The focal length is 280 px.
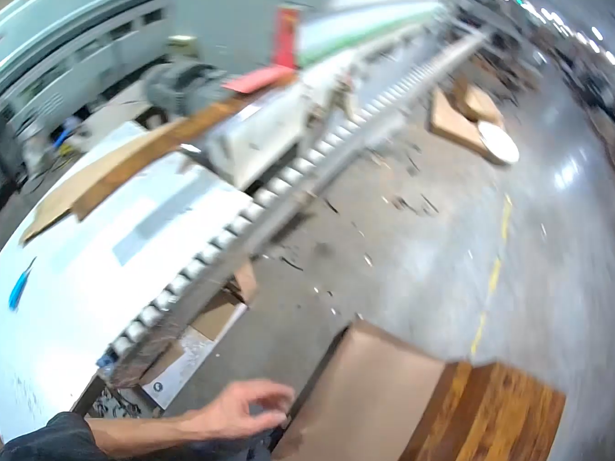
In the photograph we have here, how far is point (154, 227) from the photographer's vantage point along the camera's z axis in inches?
25.86

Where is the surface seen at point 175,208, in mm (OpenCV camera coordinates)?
(-352, -61, 694)

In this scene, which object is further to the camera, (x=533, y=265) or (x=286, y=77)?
(x=533, y=265)

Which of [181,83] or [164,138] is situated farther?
[181,83]

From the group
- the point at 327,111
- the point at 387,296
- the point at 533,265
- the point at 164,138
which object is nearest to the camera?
the point at 164,138

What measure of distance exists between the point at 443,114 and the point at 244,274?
7.671 feet

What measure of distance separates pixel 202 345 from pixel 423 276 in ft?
3.998

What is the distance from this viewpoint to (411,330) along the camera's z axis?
4.446ft

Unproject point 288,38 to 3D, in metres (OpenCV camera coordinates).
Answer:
(-0.069, -0.629, 0.768)

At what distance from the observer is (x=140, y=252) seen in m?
0.611

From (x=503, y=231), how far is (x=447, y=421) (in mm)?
1489

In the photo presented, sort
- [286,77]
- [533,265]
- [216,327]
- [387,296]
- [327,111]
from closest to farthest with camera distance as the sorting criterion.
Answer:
1. [286,77]
2. [216,327]
3. [327,111]
4. [387,296]
5. [533,265]

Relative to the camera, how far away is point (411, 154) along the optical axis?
2055 millimetres

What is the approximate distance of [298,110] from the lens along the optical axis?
1.039 m

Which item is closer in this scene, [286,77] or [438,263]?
[286,77]

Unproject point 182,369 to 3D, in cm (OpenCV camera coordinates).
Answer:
(-51.5, 56.5, 97.3)

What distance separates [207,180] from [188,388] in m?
0.990

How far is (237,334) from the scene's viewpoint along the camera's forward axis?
123.9 centimetres

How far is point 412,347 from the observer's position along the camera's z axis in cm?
120.3

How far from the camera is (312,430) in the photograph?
37.70 inches

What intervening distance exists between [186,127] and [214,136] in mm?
85

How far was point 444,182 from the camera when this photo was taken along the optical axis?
195.5 centimetres

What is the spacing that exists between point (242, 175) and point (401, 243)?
1097 millimetres
